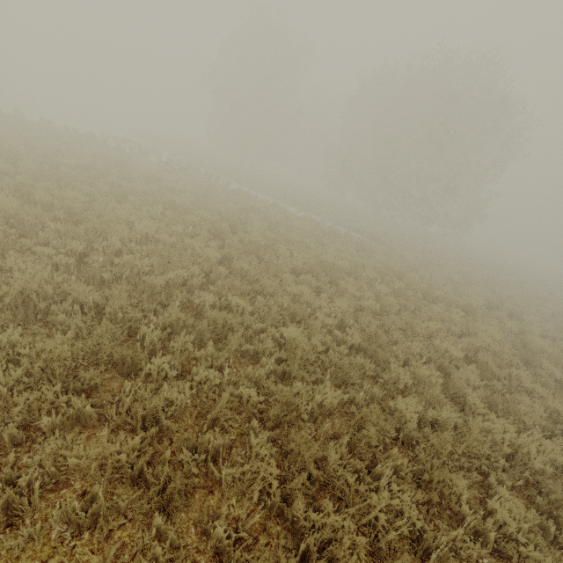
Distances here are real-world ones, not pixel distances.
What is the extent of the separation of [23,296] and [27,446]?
2.25 metres

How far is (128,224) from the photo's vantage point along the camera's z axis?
8.69 metres

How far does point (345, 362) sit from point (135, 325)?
144 inches

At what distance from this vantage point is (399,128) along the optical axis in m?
30.1

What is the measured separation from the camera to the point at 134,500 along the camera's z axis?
279 centimetres

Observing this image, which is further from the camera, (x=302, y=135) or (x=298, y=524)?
(x=302, y=135)

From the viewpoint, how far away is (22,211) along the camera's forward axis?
6.42 m

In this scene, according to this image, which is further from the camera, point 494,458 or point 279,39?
point 279,39

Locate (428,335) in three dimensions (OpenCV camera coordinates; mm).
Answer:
(4322, 1587, 8258)

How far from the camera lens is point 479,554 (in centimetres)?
327

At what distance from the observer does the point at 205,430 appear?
3357mm

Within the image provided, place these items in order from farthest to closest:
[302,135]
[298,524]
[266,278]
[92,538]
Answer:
[302,135]
[266,278]
[298,524]
[92,538]

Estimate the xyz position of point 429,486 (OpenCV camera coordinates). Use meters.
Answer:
(1.88, 2.61, 3.57)

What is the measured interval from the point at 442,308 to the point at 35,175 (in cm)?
1447

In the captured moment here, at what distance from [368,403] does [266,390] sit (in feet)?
6.43

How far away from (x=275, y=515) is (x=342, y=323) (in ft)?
15.4

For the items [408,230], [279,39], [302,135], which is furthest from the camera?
[302,135]

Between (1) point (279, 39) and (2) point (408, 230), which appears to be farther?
(1) point (279, 39)

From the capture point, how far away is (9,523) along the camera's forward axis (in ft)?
7.82
